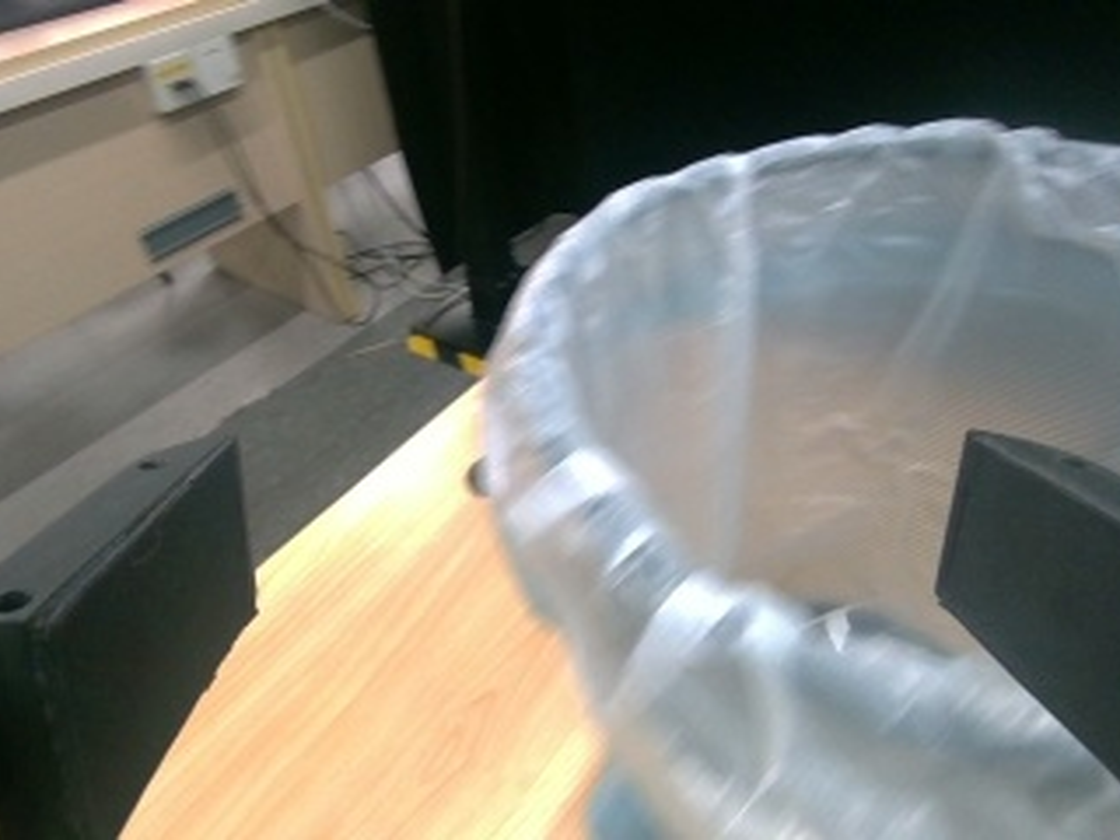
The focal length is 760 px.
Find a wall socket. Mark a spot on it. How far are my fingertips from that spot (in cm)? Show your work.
Where the fingertips would meet: pixel (579, 470), depth ≈ 11.4 cm
Wall socket: pixel (190, 75), depth ≈ 133.6 cm
Forward = object depth − fingertip depth = 133.6 − 11.4 = 122.2 cm
Right of the fingertips ≈ -58.4 cm
Down from the fingertips ≈ -61.9 cm
Straight-line distance = √(forward² + right² + down²) = √(122.2² + (-58.4)² + (-61.9)²) = 148.9 cm
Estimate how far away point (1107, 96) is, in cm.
93.1
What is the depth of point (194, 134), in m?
1.40
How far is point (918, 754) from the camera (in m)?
0.11
